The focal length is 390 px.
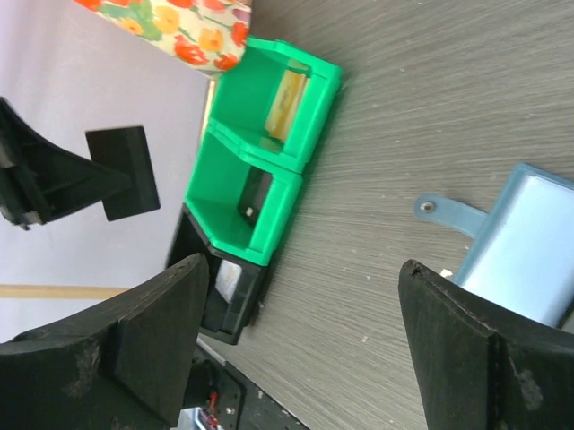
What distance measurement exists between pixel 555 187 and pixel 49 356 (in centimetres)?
26.3

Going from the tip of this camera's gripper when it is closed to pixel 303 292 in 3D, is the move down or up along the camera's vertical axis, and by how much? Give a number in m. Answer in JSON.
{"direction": "down", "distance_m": 0.070}

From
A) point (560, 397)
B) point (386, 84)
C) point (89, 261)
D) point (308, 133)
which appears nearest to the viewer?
point (560, 397)

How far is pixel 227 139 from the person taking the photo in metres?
0.484

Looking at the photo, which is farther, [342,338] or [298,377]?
[298,377]

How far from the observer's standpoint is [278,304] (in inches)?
19.16

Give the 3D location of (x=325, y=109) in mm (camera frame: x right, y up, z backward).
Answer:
(43, 117, -432)

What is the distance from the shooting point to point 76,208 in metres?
0.345

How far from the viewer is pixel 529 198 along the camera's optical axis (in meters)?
0.238

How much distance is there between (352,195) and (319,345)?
164mm

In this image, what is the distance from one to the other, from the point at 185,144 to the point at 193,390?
505 millimetres

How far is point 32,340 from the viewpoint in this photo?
0.073 metres

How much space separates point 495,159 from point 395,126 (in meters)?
0.111

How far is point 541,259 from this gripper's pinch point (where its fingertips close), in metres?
0.168

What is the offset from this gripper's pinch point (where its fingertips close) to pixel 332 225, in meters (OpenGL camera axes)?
(0.044, 0.009, -0.273)

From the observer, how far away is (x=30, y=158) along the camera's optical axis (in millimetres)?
319

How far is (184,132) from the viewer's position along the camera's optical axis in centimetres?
84.5

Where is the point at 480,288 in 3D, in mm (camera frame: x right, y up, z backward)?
(133, -50, -257)

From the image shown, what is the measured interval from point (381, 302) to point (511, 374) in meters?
0.292

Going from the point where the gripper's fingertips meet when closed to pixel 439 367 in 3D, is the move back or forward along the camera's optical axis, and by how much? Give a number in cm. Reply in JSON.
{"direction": "back", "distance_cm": 4.7}

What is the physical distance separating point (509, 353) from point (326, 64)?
0.383 metres

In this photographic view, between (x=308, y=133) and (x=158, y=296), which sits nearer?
(x=158, y=296)

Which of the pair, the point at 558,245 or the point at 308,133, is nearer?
the point at 558,245

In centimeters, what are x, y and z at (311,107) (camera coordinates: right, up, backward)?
(2.7, 11.6, -42.1)

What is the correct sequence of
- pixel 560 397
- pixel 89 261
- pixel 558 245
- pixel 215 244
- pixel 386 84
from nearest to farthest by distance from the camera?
pixel 560 397 → pixel 558 245 → pixel 386 84 → pixel 215 244 → pixel 89 261

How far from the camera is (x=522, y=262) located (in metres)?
0.235

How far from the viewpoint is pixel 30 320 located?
2.411 feet
